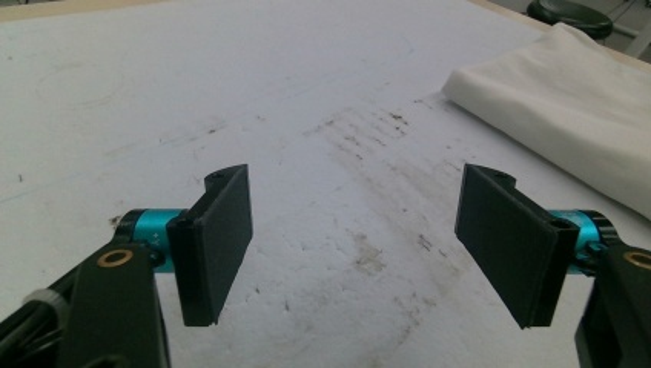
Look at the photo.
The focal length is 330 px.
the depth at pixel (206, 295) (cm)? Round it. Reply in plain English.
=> The camera is separated from pixel (206, 295) by 8 centimetres.
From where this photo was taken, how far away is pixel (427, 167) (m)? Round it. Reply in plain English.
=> The depth of pixel (427, 167) is 0.20 metres.
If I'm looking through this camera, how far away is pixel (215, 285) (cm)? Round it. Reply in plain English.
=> Measured from the camera, pixel (215, 285) is 8 centimetres away.
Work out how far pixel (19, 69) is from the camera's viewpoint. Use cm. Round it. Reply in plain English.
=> Pixel (19, 69) appears at a camera distance of 22 centimetres.
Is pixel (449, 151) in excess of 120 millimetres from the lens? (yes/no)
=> yes
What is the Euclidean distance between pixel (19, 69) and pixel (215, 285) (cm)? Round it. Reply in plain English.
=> Pixel (19, 69) and pixel (215, 285) are 25 centimetres apart.
